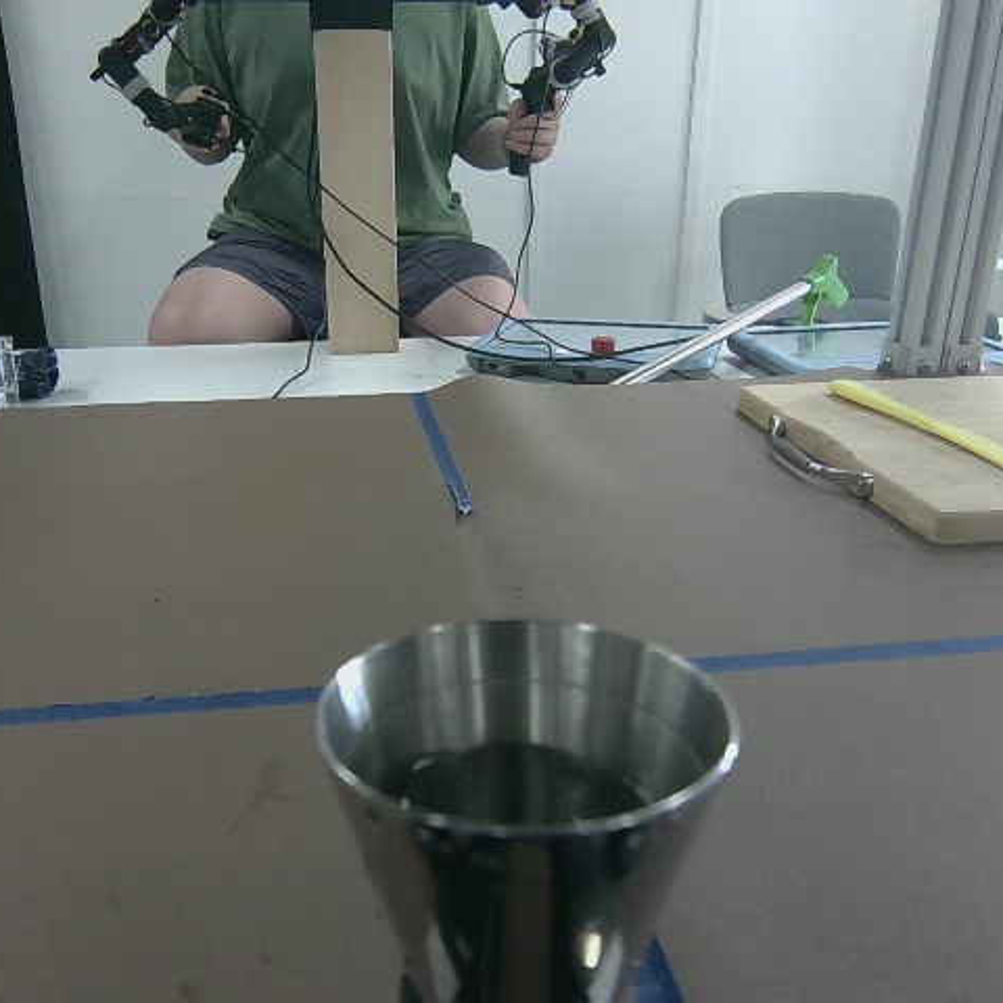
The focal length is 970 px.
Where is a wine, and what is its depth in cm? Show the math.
Pixel: (521, 782)
Edges: (398, 784), (630, 784)
Size in pixels = 630 - 398 = 232 px
True size ≈ 4.9 cm
Distance from the camera = focal length · true size / size in pixels = 970 · 4.9 / 232 = 20.5 cm
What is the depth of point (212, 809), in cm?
28.6
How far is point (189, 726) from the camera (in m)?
0.325
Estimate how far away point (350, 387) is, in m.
1.145
